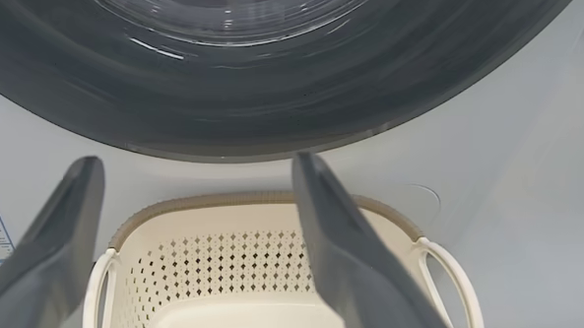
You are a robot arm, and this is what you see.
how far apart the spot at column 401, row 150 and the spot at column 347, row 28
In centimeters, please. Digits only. 15.6
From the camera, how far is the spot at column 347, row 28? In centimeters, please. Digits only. 32.5
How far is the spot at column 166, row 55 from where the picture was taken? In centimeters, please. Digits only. 30.6
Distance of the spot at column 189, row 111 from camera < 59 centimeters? Yes.
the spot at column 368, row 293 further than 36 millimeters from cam Yes.
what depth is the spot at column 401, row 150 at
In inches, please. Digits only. 17.7
